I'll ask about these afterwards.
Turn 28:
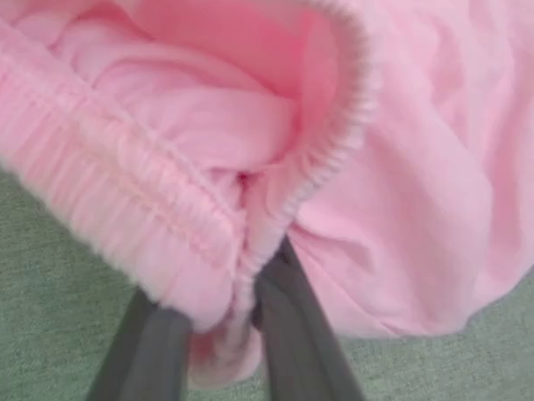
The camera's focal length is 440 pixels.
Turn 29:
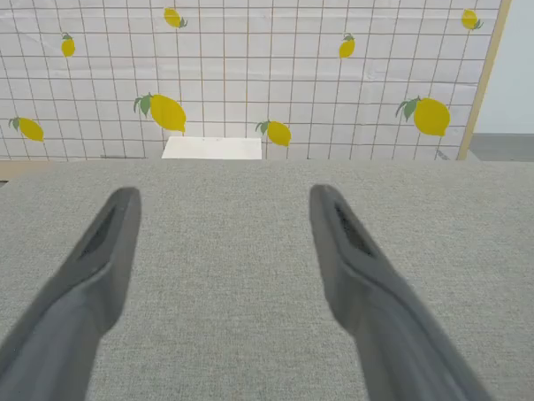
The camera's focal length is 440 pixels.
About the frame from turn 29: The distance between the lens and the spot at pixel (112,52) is 80.0 centimetres.
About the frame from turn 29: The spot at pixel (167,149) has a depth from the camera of 86.9 centimetres.
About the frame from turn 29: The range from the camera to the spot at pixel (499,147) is 111.7 centimetres.
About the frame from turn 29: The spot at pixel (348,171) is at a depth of 45.5 centimetres.
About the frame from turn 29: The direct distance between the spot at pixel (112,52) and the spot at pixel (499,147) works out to 92.1 centimetres.
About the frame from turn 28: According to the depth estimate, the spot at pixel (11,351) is 10.8 centimetres from the camera.
